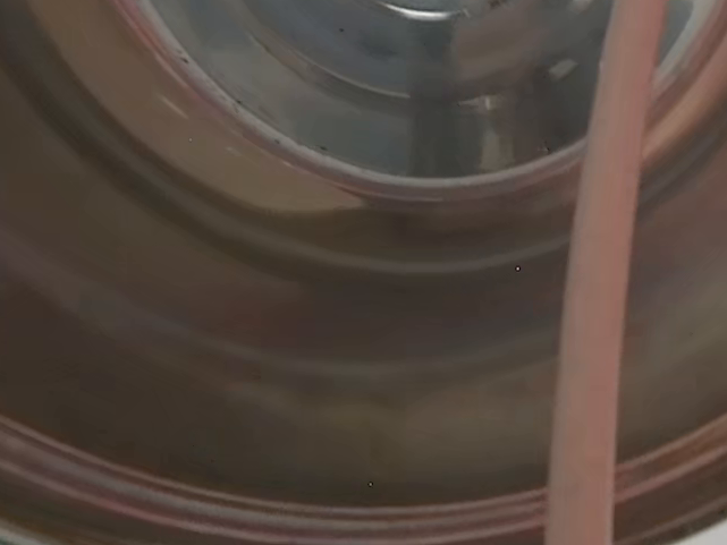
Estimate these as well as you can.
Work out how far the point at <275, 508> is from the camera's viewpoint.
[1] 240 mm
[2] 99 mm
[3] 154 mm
3
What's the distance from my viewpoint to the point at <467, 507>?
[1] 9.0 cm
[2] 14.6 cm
2
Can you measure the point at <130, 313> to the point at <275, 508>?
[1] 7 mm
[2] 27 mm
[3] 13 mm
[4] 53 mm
4
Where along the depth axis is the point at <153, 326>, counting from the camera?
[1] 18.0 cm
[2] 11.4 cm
1
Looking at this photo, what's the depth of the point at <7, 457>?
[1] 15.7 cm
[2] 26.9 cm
1
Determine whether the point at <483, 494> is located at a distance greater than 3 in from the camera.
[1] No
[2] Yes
2
